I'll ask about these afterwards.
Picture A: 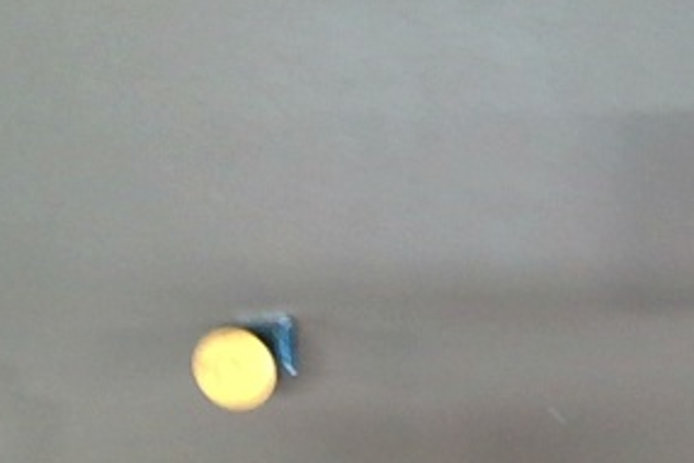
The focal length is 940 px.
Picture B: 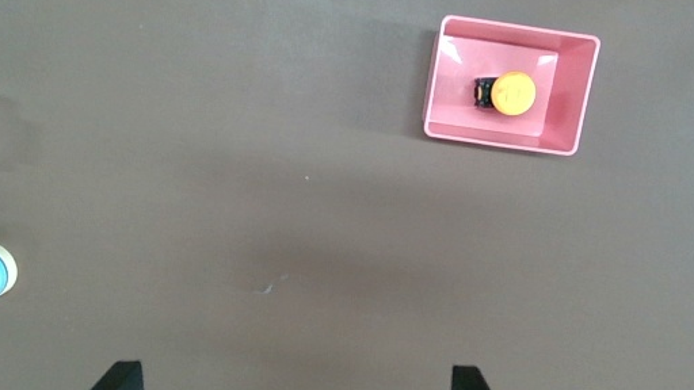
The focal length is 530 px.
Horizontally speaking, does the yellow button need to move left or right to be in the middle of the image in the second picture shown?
left
